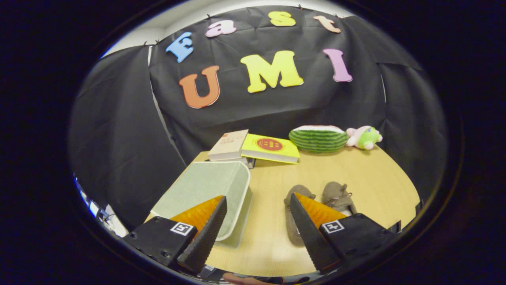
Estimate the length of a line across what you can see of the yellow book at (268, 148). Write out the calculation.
Real size ≈ 26.7 cm
Endpoints: (242, 144), (299, 153)
Size in pixels = √((299 − 242)² + (153 − 144)²) = 58 px
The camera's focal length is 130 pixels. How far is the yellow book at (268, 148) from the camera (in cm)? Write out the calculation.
Depth = focal length × real size / size in pixels = 130 × 26.7 / 58 = 59.8 cm
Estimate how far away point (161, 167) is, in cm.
80.3
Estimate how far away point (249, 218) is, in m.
0.338
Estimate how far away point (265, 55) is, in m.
0.620
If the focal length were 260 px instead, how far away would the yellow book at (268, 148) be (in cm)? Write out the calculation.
Depth = focal length × real size / size in pixels = 260 × 26.7 / 58 = 119.7 cm
